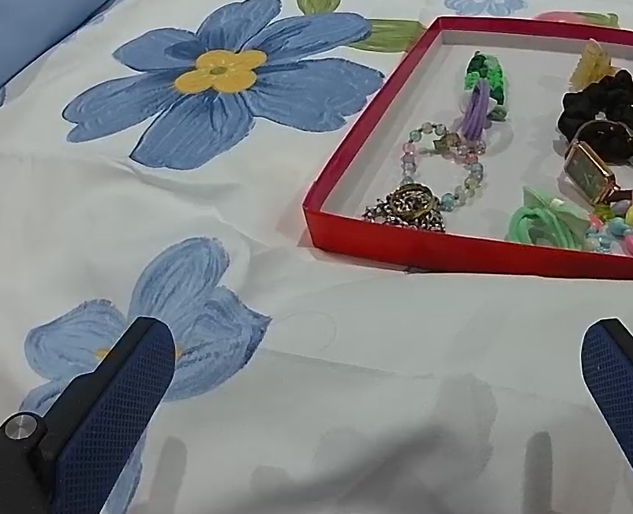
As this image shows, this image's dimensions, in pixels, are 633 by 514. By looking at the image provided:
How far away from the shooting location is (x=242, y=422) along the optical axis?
147mm

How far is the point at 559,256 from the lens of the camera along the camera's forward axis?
19.3 centimetres

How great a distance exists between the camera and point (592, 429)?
0.13 m

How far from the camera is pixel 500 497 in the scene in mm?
125

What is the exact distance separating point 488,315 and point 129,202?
0.23 meters

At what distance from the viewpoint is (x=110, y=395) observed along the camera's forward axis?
86 millimetres

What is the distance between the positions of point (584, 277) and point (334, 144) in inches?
7.37

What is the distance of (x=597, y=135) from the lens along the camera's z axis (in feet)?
0.85

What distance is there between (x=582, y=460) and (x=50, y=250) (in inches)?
11.42

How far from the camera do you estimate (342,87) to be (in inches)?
14.29

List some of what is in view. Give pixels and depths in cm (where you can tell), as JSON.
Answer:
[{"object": "green-faced wristwatch", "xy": [610, 165]}, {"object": "yellow clip", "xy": [589, 63], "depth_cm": 30.5}, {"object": "pastel beaded bracelet", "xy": [447, 161]}, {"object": "dark metal brooch", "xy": [405, 208], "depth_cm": 26.0}, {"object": "green-and-purple hair tie", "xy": [480, 86]}, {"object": "mint green hair tie", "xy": [539, 221]}]

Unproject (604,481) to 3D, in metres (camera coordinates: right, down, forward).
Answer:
(0.084, 0.073, 0.119)

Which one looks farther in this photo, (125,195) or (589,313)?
(125,195)

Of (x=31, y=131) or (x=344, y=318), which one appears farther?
(x=31, y=131)

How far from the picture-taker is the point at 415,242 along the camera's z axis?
8.90 inches

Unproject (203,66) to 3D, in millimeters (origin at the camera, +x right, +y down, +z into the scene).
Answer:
(-108, -170, 414)

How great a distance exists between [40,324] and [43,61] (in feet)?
1.24
